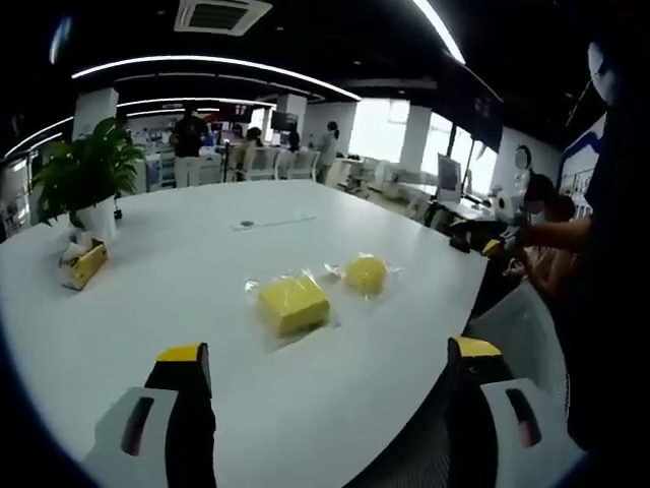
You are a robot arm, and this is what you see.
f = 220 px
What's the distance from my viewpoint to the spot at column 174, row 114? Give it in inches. approximately 162.5 inches
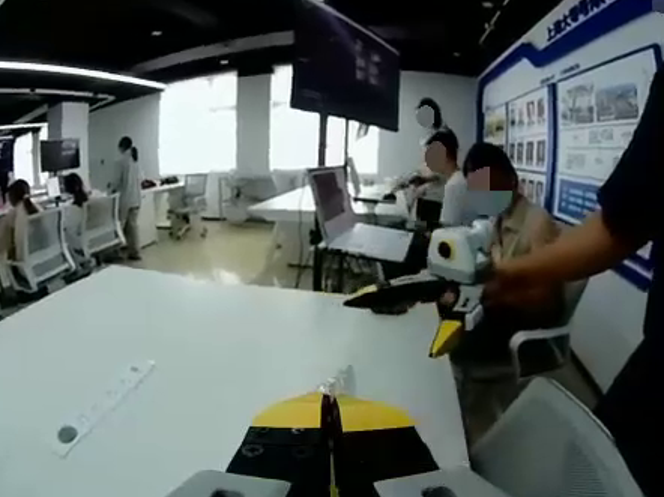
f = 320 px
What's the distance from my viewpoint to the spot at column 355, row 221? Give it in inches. approximately 49.9 inches
